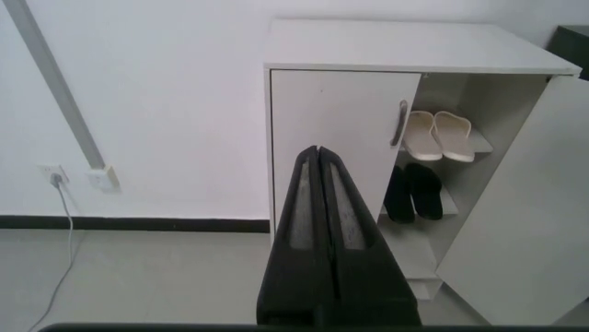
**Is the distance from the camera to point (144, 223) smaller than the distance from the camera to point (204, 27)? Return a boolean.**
False

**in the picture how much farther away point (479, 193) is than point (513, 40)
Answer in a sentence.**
The depth gap between point (513, 40) and the farther point (479, 193) is 12.2 cm.

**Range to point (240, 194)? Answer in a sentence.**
The distance between the lens and point (240, 194) is 105.7 cm.

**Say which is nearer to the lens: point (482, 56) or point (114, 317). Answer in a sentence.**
Of point (114, 317) and point (482, 56), the one nearer the lens is point (482, 56).

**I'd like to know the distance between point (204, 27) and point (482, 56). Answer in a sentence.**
The distance of point (204, 27) from point (482, 56) is about 59.0 cm.

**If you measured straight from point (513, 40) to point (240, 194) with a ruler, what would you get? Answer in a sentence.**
A straight line from point (513, 40) to point (240, 194) would be 84.6 cm long.

